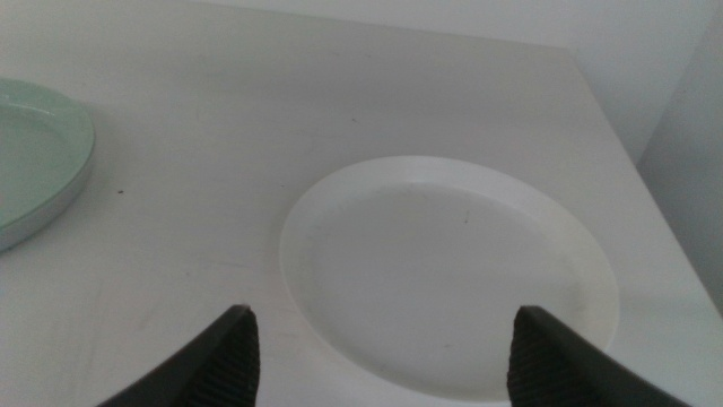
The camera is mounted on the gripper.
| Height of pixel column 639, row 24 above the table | 36 mm. |
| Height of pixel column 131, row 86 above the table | 0 mm. |
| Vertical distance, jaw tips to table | 123 mm. |
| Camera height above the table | 222 mm. |
